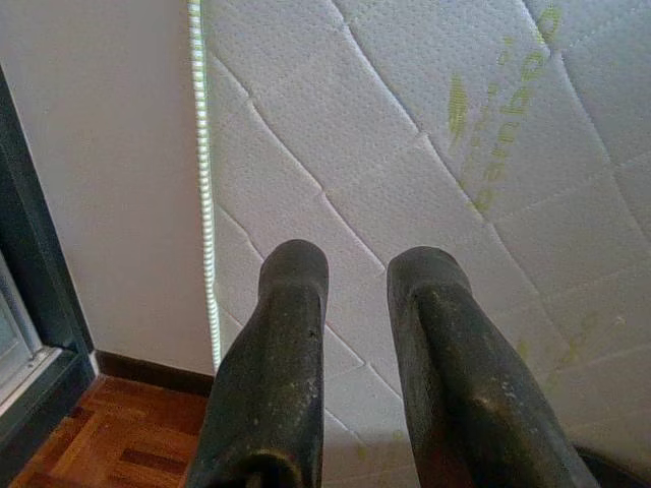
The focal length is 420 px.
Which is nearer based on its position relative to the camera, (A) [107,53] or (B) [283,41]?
(B) [283,41]

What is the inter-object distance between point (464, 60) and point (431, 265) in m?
0.257

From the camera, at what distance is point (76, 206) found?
0.602 m

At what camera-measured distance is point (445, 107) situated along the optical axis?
12.24 inches

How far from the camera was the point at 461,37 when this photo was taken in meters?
0.283

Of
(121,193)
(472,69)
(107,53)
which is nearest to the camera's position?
(472,69)

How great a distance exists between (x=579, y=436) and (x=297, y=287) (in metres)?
0.549

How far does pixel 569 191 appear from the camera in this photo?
12.96 inches

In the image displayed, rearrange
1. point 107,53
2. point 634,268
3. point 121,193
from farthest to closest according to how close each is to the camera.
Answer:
point 121,193 → point 107,53 → point 634,268

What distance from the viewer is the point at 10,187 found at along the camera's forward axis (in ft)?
1.846

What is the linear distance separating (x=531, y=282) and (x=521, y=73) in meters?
0.189

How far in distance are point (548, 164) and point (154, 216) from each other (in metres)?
0.490

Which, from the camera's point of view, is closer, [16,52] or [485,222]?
[485,222]

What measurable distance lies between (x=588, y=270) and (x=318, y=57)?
0.967ft

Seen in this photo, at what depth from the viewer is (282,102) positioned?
13.04 inches

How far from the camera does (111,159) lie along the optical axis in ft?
1.769

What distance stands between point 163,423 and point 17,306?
0.324 m

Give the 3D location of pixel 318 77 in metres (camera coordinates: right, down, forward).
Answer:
(-0.008, -0.127, 0.315)

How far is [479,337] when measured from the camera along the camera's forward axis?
0.208ft

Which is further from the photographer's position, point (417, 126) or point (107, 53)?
point (107, 53)

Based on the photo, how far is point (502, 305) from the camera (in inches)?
15.84

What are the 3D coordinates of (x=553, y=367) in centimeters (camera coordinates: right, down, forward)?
(23.7, 13.1, 43.4)

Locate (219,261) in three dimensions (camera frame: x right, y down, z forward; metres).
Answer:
(-0.117, 0.019, 0.438)
